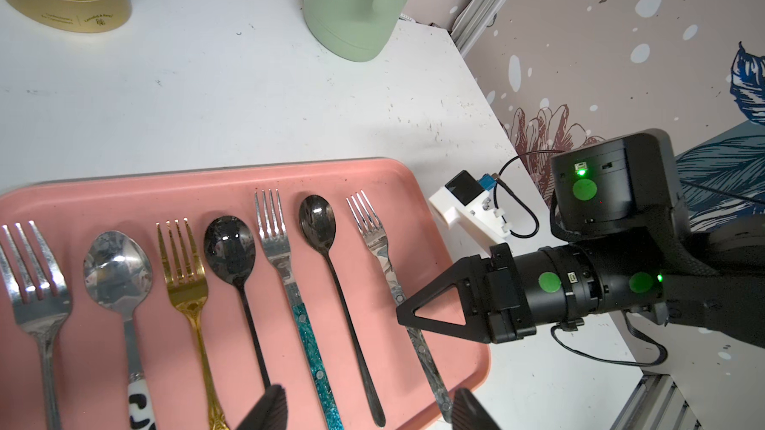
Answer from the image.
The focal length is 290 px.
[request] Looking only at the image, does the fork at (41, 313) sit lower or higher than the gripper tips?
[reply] Higher.
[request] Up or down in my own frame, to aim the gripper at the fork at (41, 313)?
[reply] down
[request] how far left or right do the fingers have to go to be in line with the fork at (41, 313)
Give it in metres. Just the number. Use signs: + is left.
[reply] +0.217
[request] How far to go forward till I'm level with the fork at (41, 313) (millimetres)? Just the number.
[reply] 84
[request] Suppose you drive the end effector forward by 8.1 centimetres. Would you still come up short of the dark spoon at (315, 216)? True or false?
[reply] True.
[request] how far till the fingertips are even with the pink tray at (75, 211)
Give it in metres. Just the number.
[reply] 0.141
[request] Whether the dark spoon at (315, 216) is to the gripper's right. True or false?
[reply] False.
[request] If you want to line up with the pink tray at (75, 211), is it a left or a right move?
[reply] left
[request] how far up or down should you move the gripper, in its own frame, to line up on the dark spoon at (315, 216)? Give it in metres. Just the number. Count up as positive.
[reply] -0.023
